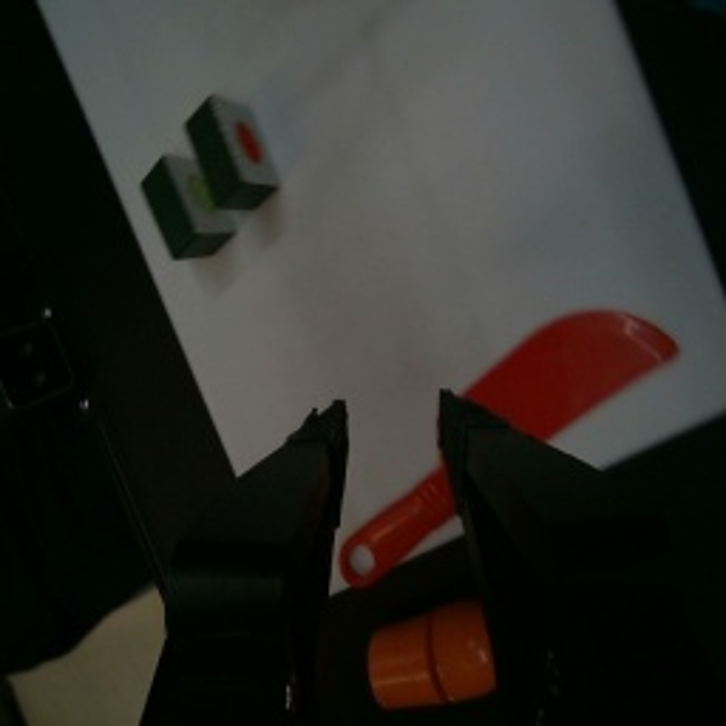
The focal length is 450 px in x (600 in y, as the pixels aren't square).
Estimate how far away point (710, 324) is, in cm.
21.3
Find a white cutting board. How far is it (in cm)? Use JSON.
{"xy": [460, 177], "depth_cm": 23.0}
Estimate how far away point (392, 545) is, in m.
0.267
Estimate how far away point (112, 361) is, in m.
0.301
